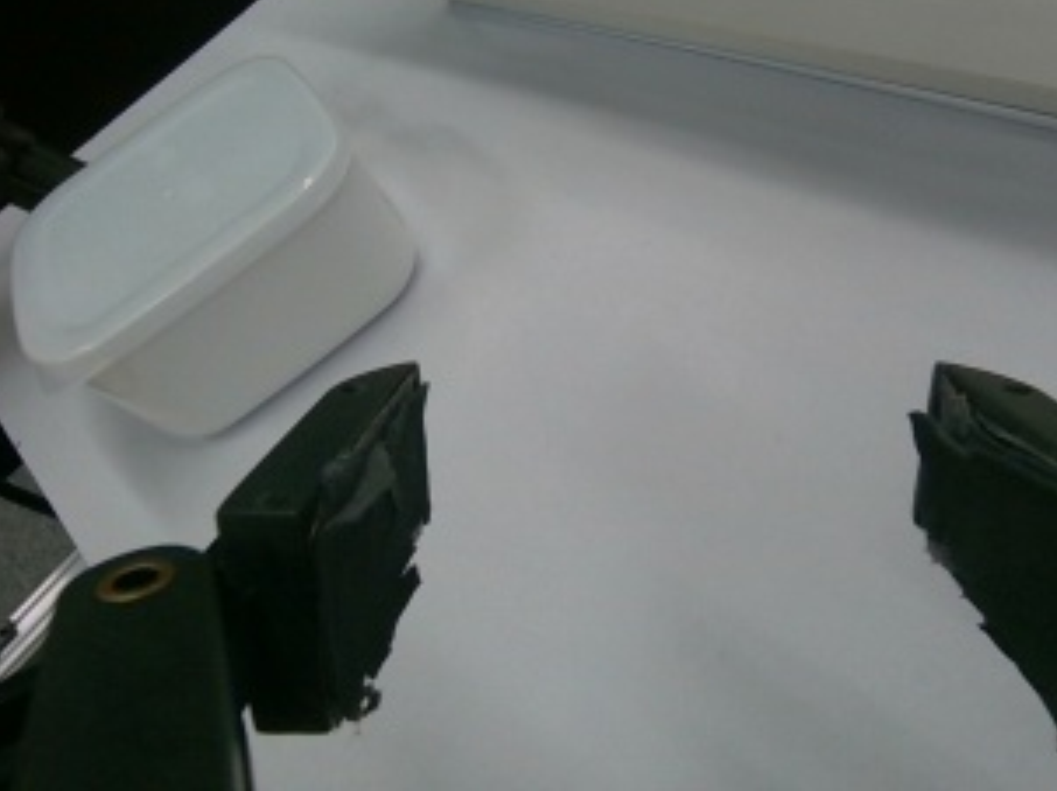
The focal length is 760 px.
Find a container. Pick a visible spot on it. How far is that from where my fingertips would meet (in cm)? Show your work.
Where the fingertips would meet: pixel (668, 414), depth ≈ 11.2 cm
Container: pixel (201, 243), depth ≈ 23.5 cm
Forward = object depth - fingertip depth = 23.5 - 11.2 = 12.3 cm
Right of the fingertips ≈ -13.5 cm
Down from the fingertips ≈ -4.6 cm
Total distance = sqrt(forward^2 + right^2 + down^2) = sqrt(12.3^2 + (-13.5)^2 + (-4.6)^2) = 18.8 cm
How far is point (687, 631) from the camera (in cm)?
19.0
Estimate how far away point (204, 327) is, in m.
0.245
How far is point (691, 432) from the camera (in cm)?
22.0
